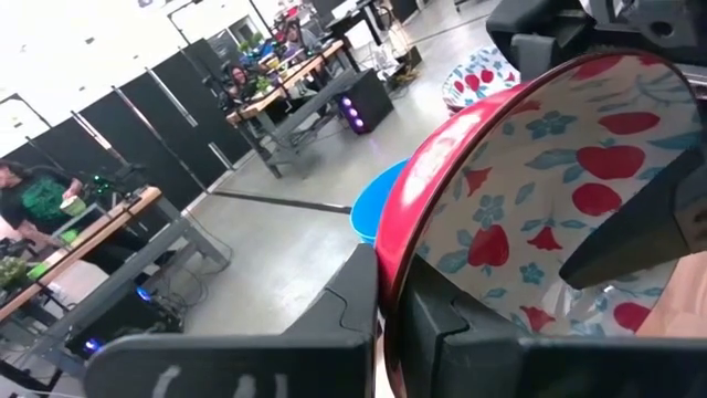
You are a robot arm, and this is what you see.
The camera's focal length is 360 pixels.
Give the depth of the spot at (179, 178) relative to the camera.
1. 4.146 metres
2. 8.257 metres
1

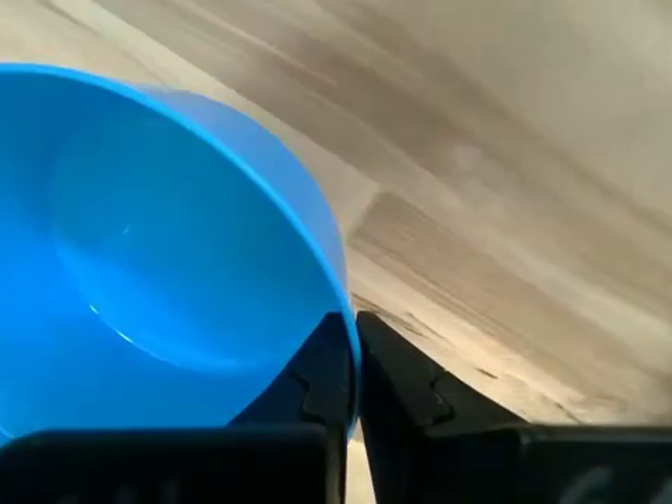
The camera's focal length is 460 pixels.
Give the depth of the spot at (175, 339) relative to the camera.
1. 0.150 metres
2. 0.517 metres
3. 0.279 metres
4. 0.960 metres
1

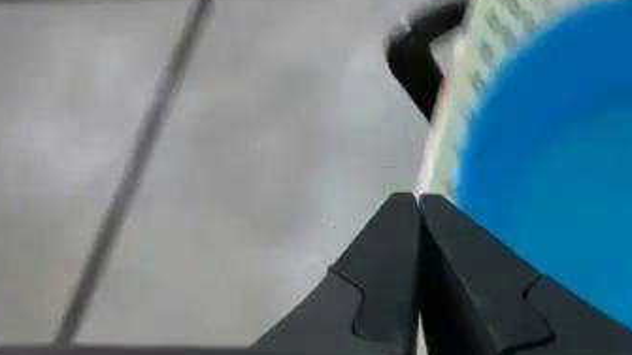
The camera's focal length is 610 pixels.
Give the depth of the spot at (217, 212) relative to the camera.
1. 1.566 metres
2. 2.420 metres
1

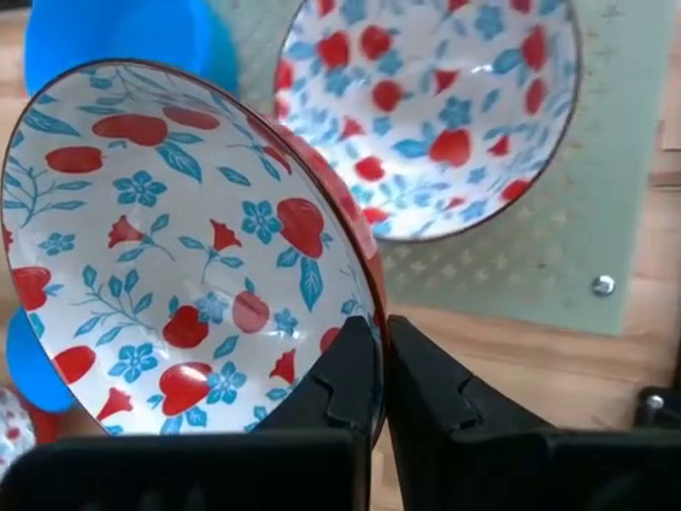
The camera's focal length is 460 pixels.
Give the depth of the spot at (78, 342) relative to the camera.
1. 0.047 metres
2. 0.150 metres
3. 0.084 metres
2

